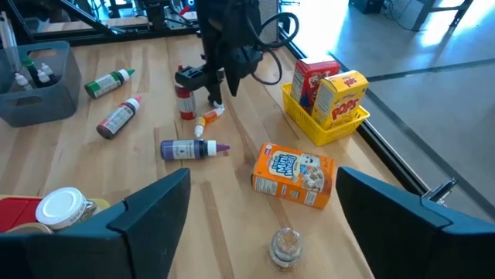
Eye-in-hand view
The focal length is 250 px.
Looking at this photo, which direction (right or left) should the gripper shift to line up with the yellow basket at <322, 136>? right
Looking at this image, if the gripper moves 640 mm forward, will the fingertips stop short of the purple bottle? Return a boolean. false
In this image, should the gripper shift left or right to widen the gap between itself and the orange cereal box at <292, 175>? left
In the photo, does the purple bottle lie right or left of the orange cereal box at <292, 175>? left
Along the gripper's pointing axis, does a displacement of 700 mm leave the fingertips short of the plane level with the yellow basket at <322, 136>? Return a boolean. false
